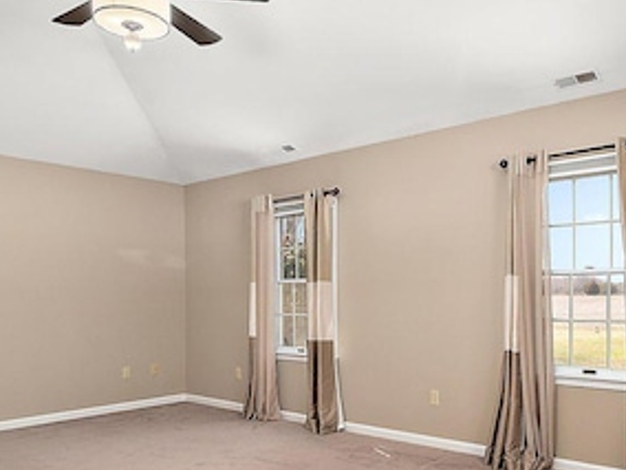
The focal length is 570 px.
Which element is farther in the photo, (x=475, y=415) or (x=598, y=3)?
(x=475, y=415)

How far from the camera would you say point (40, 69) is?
4947mm

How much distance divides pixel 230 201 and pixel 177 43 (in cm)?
205

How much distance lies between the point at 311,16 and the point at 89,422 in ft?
14.1

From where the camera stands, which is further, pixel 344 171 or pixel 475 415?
pixel 344 171

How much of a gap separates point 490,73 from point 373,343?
237 centimetres

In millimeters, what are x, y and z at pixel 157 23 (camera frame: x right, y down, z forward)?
(-749, -1006, 2922)

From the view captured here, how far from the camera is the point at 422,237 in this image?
186 inches

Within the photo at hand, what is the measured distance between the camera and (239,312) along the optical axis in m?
6.24

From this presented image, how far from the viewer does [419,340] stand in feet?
15.2

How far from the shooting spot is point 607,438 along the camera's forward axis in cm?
361

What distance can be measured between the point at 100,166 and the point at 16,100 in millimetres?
1221

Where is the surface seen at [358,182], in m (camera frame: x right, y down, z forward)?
(0.42, -0.45, 5.23)

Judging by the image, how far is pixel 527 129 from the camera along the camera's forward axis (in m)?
4.23

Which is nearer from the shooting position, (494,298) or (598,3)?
(598,3)

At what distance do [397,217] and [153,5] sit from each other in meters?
2.71

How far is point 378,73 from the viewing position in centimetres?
435

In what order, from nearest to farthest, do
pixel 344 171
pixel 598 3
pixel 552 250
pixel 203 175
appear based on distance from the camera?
pixel 598 3, pixel 552 250, pixel 344 171, pixel 203 175

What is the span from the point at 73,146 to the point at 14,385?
239 centimetres

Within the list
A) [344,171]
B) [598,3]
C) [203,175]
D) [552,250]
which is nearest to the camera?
[598,3]

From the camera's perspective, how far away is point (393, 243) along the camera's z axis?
4896mm

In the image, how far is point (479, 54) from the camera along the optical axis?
12.8ft

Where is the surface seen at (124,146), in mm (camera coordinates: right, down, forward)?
(-1936, -868, 6078)
